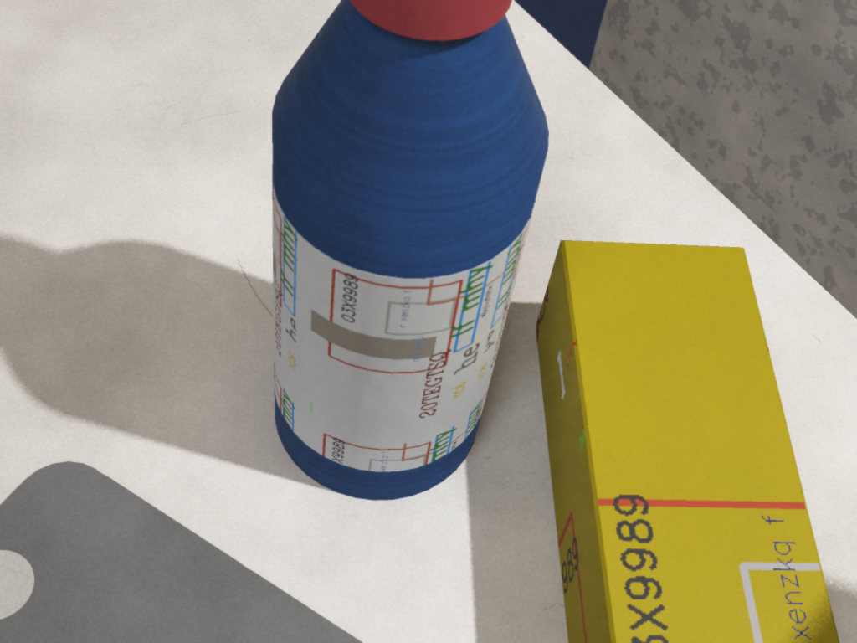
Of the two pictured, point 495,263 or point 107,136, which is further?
point 107,136

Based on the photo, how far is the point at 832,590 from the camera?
304mm

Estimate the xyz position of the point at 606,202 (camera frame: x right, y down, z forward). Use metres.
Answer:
(0.056, -0.037, 0.376)

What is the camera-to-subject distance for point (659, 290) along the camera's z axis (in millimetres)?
304

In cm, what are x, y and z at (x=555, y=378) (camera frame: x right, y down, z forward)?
(3.3, 1.5, 31.3)

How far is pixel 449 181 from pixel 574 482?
9.8 cm

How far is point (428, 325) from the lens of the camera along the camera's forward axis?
247 mm

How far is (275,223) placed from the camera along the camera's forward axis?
24.9 centimetres

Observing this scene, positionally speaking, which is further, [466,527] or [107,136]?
[107,136]

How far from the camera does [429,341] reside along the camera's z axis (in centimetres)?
25.2

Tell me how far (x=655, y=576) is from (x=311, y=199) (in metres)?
0.109

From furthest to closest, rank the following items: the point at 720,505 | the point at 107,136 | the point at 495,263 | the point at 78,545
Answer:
1. the point at 107,136
2. the point at 78,545
3. the point at 720,505
4. the point at 495,263

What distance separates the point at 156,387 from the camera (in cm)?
32.0

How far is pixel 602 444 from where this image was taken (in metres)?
0.275

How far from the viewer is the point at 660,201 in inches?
14.89

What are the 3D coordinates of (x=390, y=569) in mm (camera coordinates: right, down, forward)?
(-9, 61, 295)

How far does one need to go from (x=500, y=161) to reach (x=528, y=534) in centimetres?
11.9

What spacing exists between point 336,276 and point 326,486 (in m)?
0.085

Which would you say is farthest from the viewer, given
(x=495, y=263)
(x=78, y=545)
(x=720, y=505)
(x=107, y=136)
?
(x=107, y=136)

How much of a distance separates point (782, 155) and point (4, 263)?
0.435 meters

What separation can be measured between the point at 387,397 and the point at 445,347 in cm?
2.1

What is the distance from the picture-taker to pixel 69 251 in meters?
0.344

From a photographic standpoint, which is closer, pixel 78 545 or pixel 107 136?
pixel 78 545
